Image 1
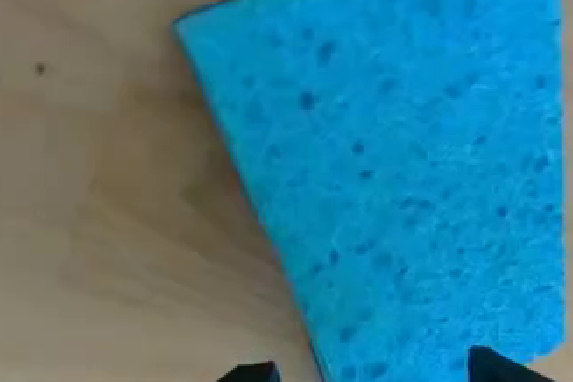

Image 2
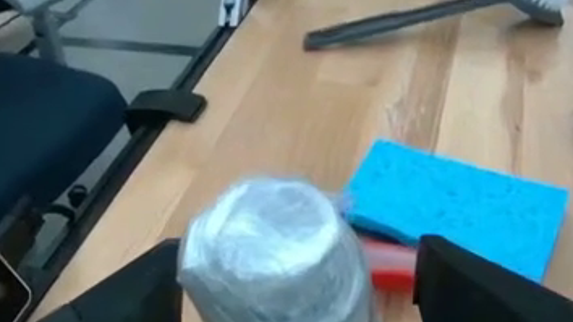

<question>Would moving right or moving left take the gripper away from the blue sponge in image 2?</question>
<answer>left</answer>
